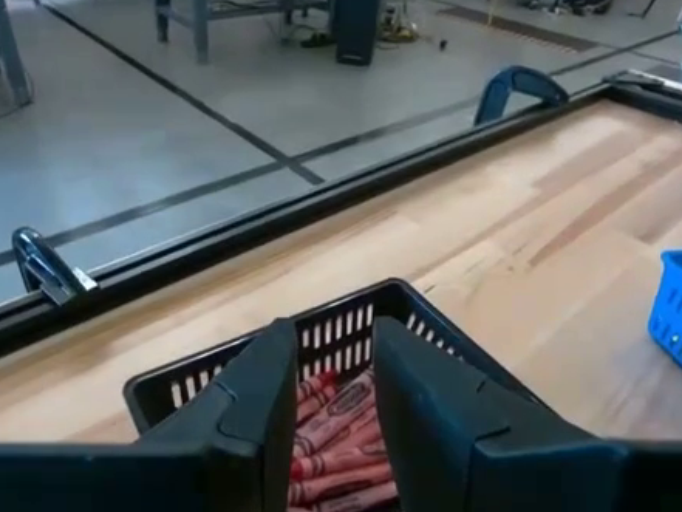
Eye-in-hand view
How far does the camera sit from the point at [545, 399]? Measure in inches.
I'd estimate 11.5 in.

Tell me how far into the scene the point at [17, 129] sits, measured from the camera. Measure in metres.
Around 2.270 m.

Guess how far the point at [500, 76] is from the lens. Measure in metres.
0.660 m, roughly.

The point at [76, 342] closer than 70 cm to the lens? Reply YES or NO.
YES.

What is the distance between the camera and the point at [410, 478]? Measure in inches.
I'd estimate 3.3 in.

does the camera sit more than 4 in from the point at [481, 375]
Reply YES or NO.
NO.

